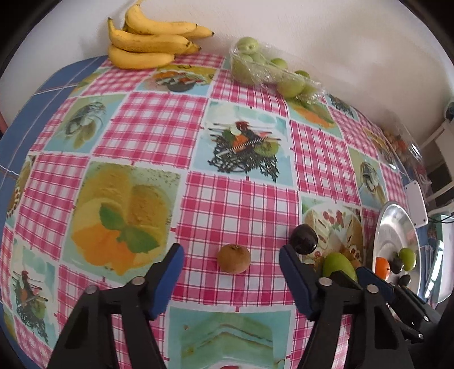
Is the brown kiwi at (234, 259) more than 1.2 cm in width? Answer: yes
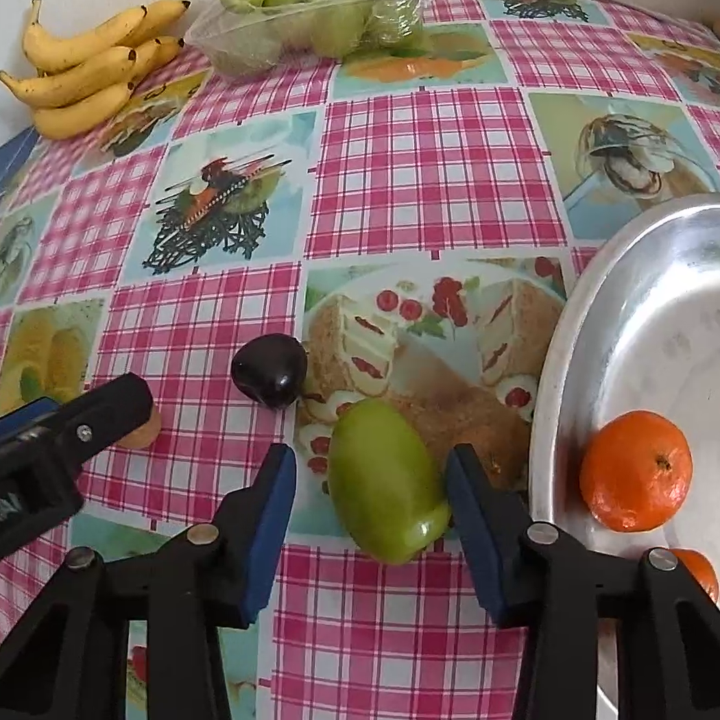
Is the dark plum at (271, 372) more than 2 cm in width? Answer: yes
